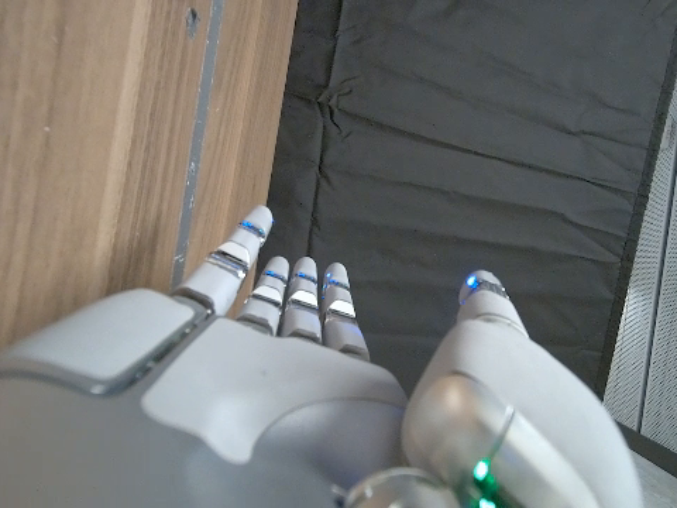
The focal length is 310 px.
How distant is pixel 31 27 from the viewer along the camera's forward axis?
0.12 meters

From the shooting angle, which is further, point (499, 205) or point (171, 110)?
point (499, 205)

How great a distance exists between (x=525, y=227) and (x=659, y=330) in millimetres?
1143

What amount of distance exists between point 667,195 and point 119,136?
6.280 feet

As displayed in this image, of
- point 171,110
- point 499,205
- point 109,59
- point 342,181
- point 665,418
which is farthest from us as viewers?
point 665,418

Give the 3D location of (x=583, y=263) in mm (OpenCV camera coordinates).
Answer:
(582, 20, 694)

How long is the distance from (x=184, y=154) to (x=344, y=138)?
1.402ft

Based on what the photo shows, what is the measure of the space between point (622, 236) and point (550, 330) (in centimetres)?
27.5

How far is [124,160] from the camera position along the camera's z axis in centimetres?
17.0

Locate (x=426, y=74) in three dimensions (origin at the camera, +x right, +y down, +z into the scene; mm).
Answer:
(184, -341, 637)

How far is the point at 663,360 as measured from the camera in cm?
118.0

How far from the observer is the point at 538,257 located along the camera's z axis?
0.68 m

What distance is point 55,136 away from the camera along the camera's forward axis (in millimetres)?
130

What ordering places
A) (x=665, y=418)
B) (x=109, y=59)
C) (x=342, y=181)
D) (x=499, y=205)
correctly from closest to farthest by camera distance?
(x=109, y=59)
(x=342, y=181)
(x=499, y=205)
(x=665, y=418)

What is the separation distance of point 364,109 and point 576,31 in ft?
1.69

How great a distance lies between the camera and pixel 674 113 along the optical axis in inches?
49.97

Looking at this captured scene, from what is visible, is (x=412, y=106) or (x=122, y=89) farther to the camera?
(x=412, y=106)

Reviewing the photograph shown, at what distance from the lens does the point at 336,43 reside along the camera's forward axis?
1.984 feet

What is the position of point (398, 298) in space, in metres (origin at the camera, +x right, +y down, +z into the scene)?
(0.129, 0.087, 0.646)

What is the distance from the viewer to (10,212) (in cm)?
11.7

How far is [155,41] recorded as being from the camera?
0.18 metres

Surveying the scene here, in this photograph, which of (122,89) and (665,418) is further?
(665,418)

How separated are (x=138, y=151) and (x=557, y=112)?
2.674ft
